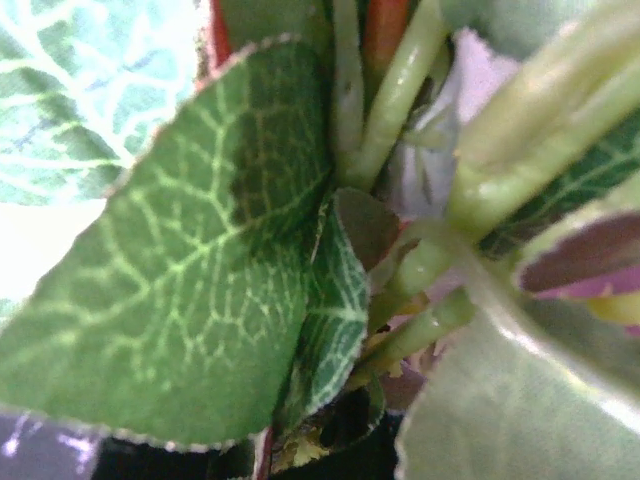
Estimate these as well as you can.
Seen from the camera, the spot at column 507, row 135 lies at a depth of 3 inches.
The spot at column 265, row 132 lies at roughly 3 inches from the camera.
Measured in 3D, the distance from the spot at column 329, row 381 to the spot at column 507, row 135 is 2 inches.
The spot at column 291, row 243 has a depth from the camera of 3 inches.
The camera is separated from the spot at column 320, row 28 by 3 inches.
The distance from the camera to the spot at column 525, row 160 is 3 inches.
